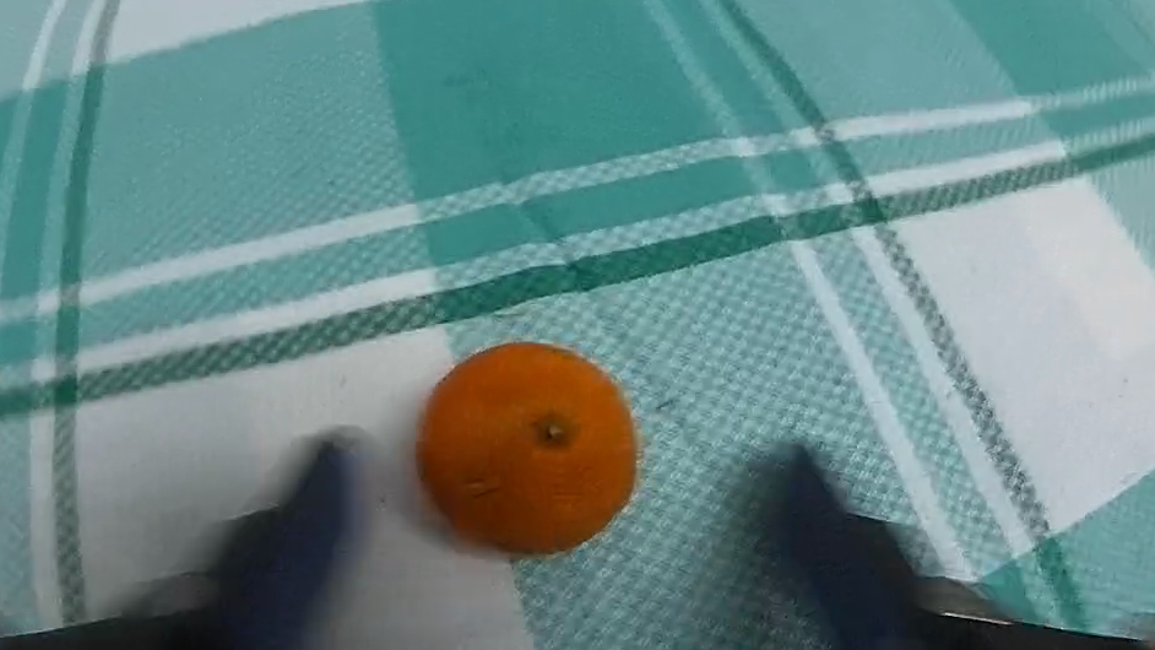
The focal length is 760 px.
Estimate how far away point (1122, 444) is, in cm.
12.4
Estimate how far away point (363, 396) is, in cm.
12.8
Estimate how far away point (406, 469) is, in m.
0.12
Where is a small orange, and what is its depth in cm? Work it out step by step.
Location: (527, 434)
Opposite edges: (417, 448), (635, 448)
Span in the image = 635 - 417 = 218 px
Actual span: about 3.2 cm
Depth = focal length * actual span / span in the image = 760 * 3.2 / 218 = 11.2 cm
